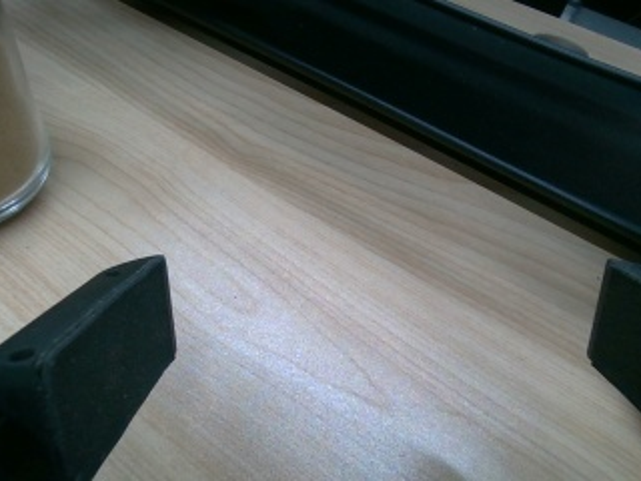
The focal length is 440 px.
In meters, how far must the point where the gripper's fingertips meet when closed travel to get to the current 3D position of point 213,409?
0.061

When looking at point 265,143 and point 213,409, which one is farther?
point 265,143

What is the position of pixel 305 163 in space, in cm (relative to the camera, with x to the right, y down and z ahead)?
(-0.7, -3.6, 20.6)

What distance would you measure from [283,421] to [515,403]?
2.92 inches

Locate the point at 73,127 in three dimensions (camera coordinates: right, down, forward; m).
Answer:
(-0.110, -0.051, 0.199)

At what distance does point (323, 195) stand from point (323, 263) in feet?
0.130

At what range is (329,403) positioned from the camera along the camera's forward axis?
0.421ft

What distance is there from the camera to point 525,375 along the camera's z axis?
143 mm

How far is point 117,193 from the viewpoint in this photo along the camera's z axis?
0.173 m

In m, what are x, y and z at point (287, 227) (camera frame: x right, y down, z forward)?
(-0.013, -0.005, 0.175)

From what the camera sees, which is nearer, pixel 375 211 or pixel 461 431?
pixel 461 431

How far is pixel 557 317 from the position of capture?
0.534 ft

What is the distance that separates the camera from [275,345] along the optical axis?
13.9 centimetres

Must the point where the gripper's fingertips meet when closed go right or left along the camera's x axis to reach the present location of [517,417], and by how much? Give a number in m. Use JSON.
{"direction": "right", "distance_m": 0.047}

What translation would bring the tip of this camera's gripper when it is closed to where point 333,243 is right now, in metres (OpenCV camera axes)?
(-0.009, -0.005, 0.059)

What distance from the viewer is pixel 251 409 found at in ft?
0.406

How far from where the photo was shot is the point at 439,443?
12.4 cm

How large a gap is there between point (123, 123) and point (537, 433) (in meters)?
0.209

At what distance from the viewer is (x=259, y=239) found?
168mm

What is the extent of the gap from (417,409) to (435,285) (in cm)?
5.1

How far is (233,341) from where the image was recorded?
138 millimetres

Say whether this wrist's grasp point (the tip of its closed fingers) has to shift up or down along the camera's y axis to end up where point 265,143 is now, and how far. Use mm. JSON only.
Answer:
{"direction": "up", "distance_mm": 53}

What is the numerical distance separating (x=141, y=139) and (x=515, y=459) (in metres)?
0.191

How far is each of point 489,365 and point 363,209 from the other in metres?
0.081

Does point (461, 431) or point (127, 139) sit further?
point (127, 139)
